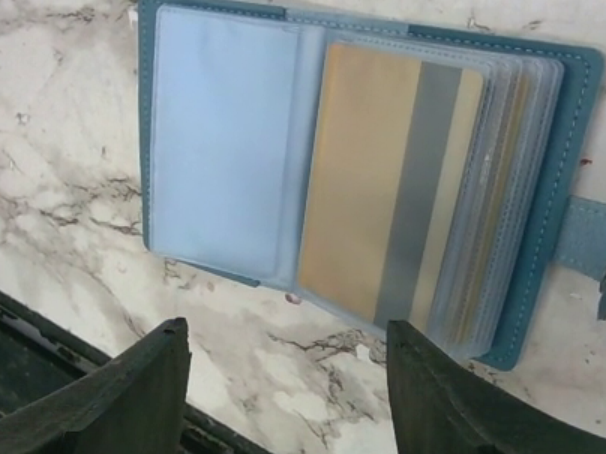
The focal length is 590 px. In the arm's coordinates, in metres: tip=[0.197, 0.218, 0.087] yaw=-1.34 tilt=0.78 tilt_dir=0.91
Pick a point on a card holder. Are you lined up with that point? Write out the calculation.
Card holder: pixel (456, 203)
Going straight down, the gripper lands at: (376, 275)
Offset right in the picture ≈ 0.026 m
Offset up in the picture ≈ 0.027 m
Picture right, in the arm's axes = (cos(yaw), sin(yaw)) = (cos(-1.34), sin(-1.34)) = (0.229, -0.973)
Picture up, in the arm's axes = (-sin(yaw), cos(yaw)) = (0.973, 0.229)
Move = offset right * picture right + offset up * picture up = 0.026 * (0.229, -0.973) + 0.027 * (0.973, 0.229) = (0.032, -0.019) m
New position = tip + move = (0.197, 0.218) + (0.032, -0.019) = (0.229, 0.199) m
Distance to move = sqrt(0.032^2 + (-0.019)^2) = 0.037 m
Lined up (within 0.02 m)? 0.037 >= 0.02, so no
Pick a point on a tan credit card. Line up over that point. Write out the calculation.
Tan credit card: pixel (396, 113)
Going straight down, the gripper lands at: (376, 275)
Offset right in the picture ≈ 0.006 m
Offset up in the picture ≈ 0.052 m
Picture right, in the arm's axes = (cos(yaw), sin(yaw)) = (cos(-1.34), sin(-1.34)) = (0.229, -0.973)
Picture up, in the arm's axes = (-sin(yaw), cos(yaw)) = (0.973, 0.229)
Move = offset right * picture right + offset up * picture up = 0.006 * (0.229, -0.973) + 0.052 * (0.973, 0.229) = (0.052, 0.006) m
New position = tip + move = (0.197, 0.218) + (0.052, 0.006) = (0.249, 0.224) m
Distance to move = sqrt(0.052^2 + 0.006^2) = 0.052 m
Lined up before moving (within 0.02 m)? 0.052 >= 0.02, so no
